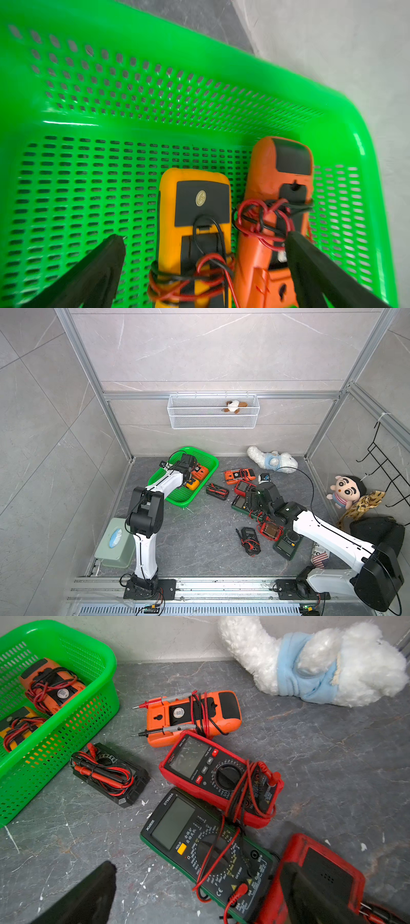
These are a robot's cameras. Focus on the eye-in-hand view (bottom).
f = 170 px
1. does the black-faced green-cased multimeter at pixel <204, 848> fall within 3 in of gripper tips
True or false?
False.
